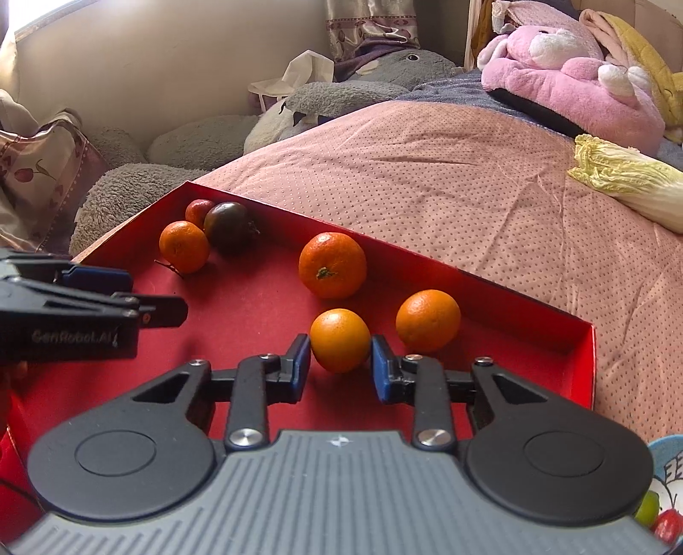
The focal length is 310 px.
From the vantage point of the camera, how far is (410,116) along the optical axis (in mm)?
395

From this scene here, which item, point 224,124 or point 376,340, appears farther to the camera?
point 224,124

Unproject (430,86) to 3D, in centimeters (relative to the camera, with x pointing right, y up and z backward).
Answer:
(19.3, 39.1, -59.0)

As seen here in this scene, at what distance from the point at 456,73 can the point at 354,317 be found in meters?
1.24

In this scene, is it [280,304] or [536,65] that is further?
[536,65]

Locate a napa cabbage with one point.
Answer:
(628, 179)

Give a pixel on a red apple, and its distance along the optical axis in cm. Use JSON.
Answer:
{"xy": [197, 211], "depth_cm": 23.2}

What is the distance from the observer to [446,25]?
1.34m

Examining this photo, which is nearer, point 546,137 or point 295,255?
point 295,255

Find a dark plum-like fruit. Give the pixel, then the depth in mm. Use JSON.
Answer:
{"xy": [226, 226], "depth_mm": 217}

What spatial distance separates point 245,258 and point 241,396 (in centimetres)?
16.8

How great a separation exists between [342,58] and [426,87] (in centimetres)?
88.3

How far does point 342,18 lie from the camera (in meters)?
1.13

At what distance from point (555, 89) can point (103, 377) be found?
0.64m

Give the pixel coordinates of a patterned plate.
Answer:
(664, 491)

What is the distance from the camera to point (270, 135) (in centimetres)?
82.9

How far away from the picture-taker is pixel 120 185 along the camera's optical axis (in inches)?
22.47

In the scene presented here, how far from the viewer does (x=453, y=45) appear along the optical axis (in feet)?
4.62

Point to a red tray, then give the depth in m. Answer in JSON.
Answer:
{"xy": [527, 302], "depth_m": 0.161}

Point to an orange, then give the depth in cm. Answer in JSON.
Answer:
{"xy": [184, 246], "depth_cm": 19.8}

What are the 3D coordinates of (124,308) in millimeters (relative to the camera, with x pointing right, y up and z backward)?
(-101, -19, -123)

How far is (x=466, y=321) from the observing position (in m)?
0.18

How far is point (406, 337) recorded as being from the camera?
165mm
